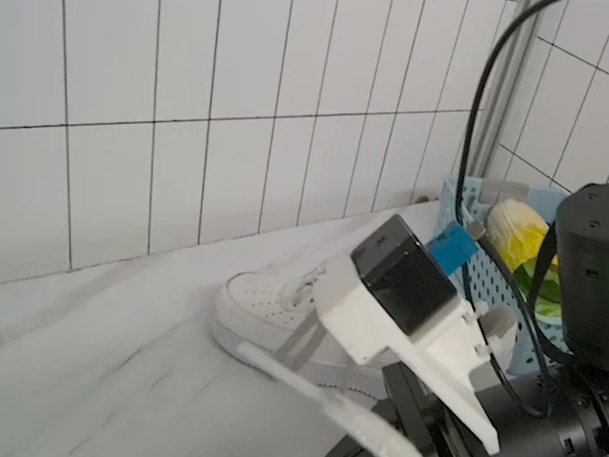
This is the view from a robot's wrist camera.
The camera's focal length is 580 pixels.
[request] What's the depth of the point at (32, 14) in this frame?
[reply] The point at (32, 14) sits about 0.50 meters away.
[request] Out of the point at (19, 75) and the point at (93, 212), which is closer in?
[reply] It's the point at (19, 75).
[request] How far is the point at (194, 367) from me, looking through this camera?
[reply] Its depth is about 0.53 meters.
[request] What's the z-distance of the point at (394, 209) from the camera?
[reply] Somewhere near 0.82 meters.
